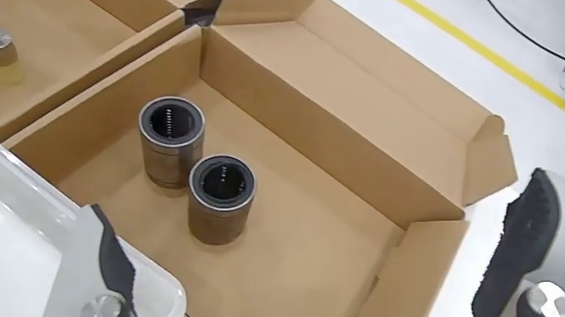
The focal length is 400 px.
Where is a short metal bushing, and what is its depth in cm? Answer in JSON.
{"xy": [170, 123], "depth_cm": 35.2}
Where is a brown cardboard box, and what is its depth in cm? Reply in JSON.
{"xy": [367, 157], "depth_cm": 40.5}
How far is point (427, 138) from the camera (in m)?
0.491
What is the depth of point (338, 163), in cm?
42.7
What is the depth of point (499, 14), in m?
2.104
